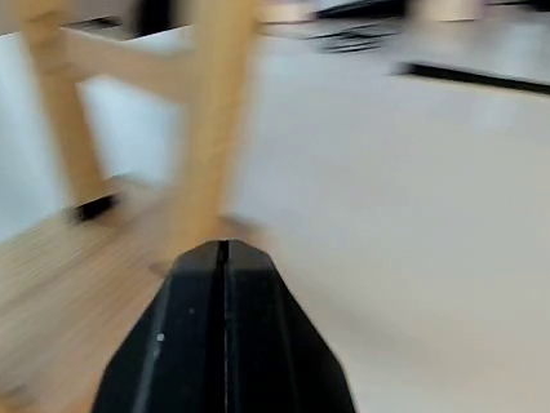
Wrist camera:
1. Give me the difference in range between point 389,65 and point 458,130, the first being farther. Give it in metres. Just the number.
0.167
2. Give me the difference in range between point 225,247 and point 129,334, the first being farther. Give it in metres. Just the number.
0.024
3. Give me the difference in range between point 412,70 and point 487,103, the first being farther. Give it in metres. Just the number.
0.095
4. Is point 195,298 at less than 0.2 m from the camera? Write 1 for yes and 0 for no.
1
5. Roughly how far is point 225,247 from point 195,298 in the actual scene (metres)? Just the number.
0.022
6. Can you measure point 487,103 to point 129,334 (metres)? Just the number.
0.517
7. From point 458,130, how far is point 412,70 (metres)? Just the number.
0.187
